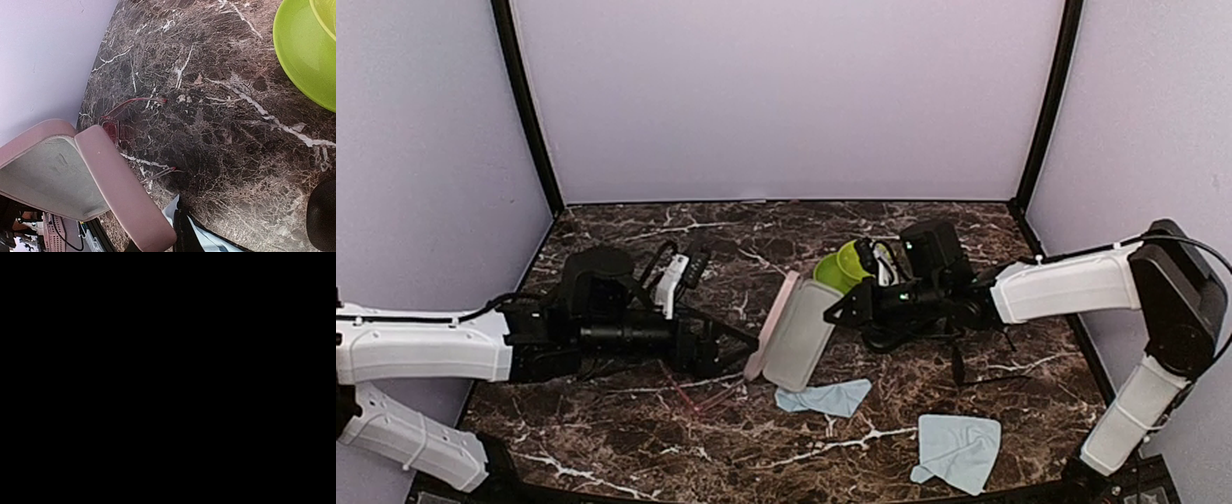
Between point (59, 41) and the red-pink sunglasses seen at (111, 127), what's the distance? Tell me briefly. Taking depth into account, point (59, 41) and the red-pink sunglasses seen at (111, 127) are 44.5 centimeters apart.
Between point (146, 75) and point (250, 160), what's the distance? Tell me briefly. Taking depth into account, point (146, 75) and point (250, 160) are 23.4 centimeters apart.
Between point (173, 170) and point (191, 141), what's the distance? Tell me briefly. Taking depth into account, point (173, 170) and point (191, 141) are 4.8 centimeters apart.
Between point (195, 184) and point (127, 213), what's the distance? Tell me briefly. Taking depth into account, point (195, 184) and point (127, 213) are 15.8 centimeters apart.
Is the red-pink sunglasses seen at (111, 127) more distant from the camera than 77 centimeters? No
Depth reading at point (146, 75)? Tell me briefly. From the viewpoint of this photo, point (146, 75) is 32.0 centimeters away.
